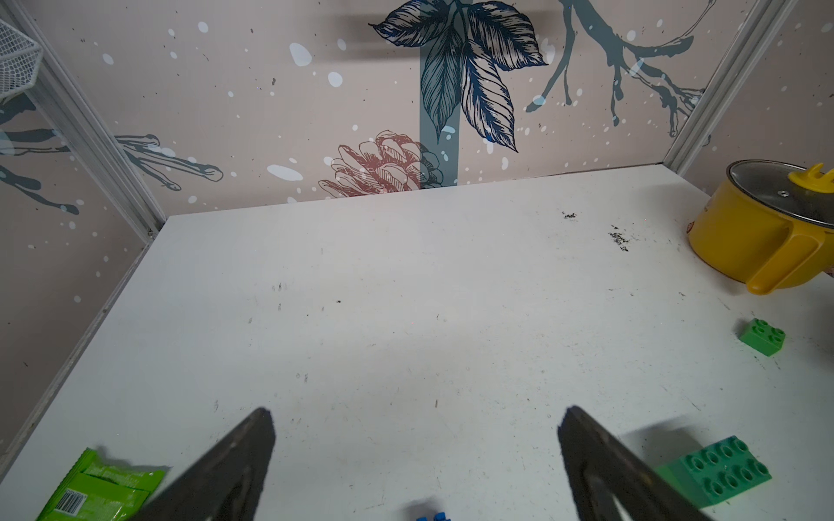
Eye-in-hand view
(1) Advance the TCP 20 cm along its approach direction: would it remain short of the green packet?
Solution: No
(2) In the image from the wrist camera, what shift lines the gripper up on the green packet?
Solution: Left: 28.2 cm / down: 21.1 cm
